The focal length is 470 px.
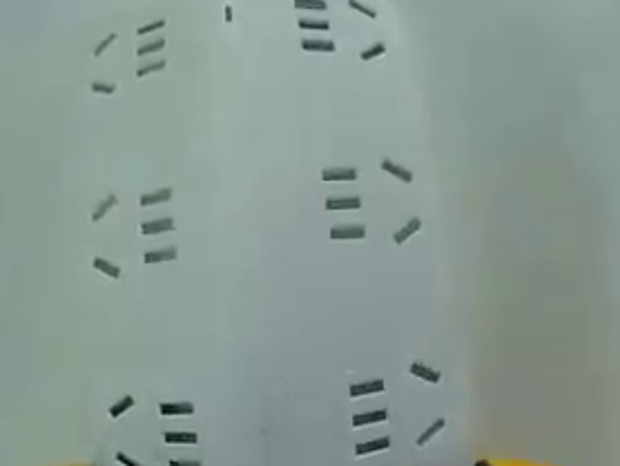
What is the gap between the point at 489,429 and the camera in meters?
0.12

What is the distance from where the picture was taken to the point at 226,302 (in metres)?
0.09

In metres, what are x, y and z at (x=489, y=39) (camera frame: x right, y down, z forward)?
(0.063, -0.067, 0.145)

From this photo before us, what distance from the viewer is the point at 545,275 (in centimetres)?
13.1

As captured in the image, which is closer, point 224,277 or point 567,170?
point 224,277

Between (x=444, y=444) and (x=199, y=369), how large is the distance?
0.06 meters

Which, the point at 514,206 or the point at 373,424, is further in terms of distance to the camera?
the point at 514,206

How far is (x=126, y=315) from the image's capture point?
3.59 inches

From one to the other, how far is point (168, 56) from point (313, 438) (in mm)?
89

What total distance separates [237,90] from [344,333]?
56 millimetres

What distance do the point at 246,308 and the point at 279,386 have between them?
0.02m

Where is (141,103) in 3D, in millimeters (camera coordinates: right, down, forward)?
(-38, -30, 100)

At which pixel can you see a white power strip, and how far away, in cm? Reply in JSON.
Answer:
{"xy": [264, 295], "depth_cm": 9.1}

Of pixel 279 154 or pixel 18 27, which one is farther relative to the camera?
pixel 18 27

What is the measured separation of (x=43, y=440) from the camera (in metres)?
0.12

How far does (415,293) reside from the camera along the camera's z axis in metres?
0.10

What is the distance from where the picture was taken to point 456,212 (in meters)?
0.13

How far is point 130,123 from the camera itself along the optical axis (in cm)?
10.0
